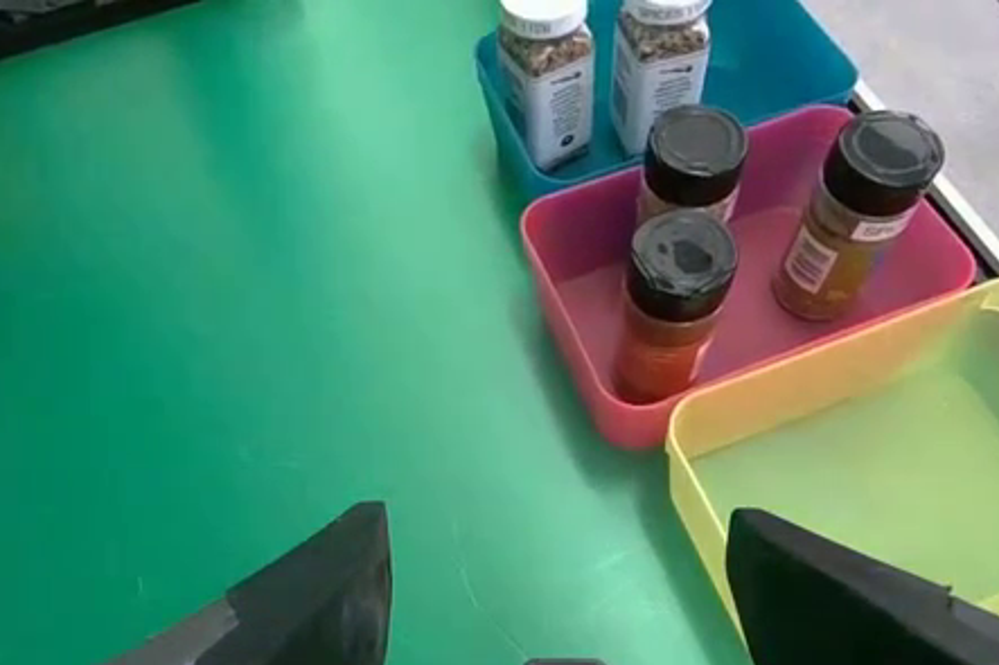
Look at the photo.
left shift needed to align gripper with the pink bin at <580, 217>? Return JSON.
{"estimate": false}
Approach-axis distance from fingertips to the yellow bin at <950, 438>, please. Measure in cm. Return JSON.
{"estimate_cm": 24.0}
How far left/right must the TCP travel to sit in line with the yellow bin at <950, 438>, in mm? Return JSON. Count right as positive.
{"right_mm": 215}
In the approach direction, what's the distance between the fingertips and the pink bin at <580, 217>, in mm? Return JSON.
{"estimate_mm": 299}
